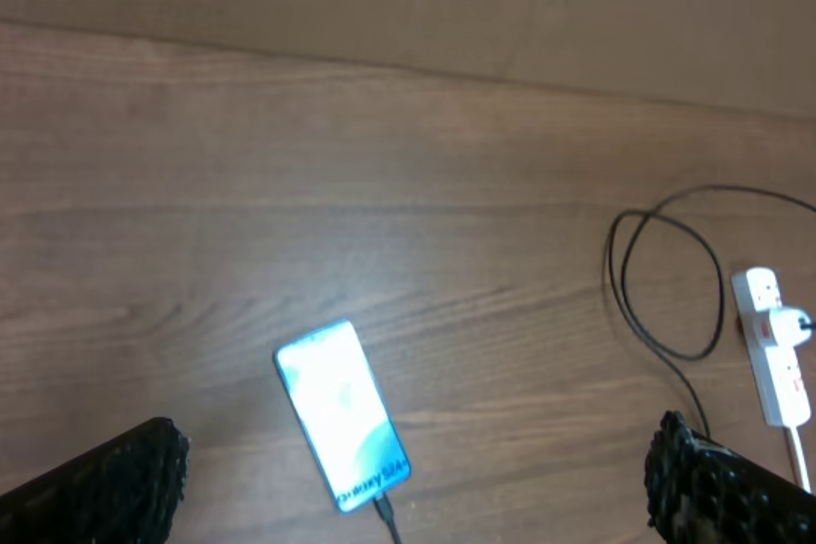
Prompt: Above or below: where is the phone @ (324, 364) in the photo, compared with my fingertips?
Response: The phone @ (324, 364) appears above the fingertips in the photo.

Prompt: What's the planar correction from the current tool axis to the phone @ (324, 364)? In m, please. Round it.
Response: Move 0.09 meters to the left and 0.20 meters down.

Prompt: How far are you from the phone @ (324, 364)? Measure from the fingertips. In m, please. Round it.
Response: The gap is 0.37 meters.

